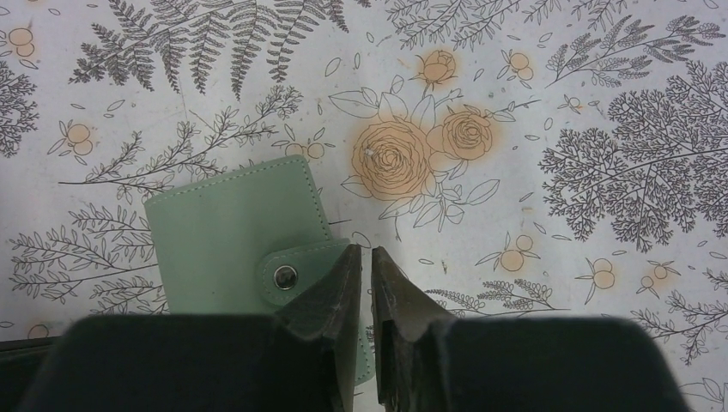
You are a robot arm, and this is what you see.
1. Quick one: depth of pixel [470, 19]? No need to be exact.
about 201 mm
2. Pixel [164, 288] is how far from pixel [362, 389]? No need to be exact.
about 98 mm
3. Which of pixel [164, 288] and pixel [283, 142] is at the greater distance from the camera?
pixel [283, 142]
